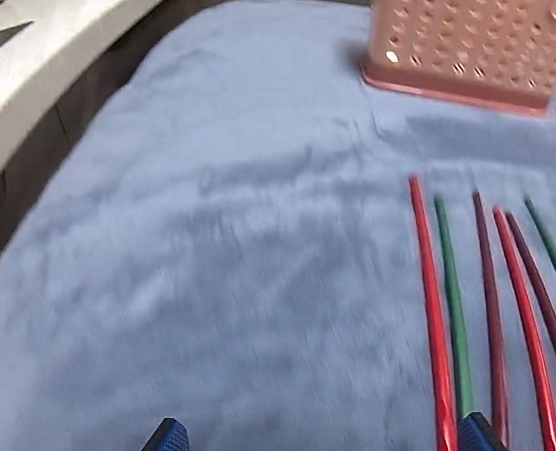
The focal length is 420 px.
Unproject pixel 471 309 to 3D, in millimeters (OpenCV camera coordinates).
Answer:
(95, 39, 186)

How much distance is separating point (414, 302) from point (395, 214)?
5.8cm

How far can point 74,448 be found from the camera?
14.1 cm

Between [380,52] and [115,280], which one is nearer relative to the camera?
[115,280]

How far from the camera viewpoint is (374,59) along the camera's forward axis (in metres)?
0.329

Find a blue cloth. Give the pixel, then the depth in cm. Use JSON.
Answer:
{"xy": [218, 273], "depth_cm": 19.7}

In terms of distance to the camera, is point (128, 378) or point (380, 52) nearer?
point (128, 378)

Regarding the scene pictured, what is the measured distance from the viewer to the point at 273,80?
0.338 meters

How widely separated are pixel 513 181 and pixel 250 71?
0.762 feet

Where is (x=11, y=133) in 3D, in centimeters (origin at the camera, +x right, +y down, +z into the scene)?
(-20.1, -7.9, 26.4)

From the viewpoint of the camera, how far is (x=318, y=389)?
159 millimetres

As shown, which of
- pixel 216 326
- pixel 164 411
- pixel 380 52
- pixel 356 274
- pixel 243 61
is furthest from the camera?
pixel 243 61

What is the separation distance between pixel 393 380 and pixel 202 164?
17.3 centimetres

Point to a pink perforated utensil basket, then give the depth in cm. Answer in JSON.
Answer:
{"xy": [467, 18], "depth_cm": 27.6}

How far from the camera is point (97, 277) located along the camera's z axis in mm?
196

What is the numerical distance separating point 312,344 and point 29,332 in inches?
5.54

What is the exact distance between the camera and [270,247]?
209 mm

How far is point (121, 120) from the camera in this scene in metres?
0.312

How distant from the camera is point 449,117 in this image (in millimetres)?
309
